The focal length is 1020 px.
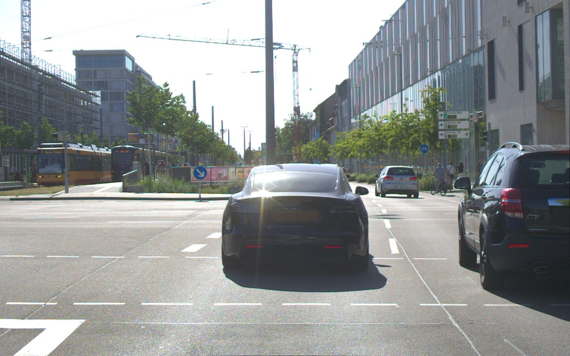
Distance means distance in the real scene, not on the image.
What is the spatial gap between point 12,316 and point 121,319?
1.07 meters

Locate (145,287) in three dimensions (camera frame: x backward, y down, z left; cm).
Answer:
(-1197, 132, 162)

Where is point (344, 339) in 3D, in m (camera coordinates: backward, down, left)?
(-8.67, 1.40, -0.52)

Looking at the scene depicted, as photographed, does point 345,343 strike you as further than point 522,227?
No

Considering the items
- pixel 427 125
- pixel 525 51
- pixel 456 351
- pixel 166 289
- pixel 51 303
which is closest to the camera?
pixel 456 351

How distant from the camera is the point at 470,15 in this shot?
2882 inches

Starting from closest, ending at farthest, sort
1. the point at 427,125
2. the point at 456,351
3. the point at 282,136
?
1. the point at 456,351
2. the point at 282,136
3. the point at 427,125

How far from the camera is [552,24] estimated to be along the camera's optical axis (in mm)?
51620

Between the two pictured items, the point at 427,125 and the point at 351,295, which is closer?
the point at 351,295

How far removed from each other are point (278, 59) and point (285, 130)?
3343 mm

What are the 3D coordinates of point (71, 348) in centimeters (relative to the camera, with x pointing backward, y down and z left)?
(-831, 141, 172)

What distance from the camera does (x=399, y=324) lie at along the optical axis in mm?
9423

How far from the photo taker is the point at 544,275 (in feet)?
35.5

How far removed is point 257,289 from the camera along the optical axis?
12.0m

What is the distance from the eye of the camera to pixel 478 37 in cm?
7027

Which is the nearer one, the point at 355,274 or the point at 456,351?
the point at 456,351

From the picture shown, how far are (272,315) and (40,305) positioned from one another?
2.50 meters

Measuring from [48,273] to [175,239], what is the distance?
5.86 meters

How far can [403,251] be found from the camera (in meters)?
16.9

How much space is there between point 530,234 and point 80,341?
493cm

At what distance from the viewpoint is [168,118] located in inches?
2159

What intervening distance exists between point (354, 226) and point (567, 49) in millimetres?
40594

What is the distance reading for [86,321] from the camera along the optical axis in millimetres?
9609
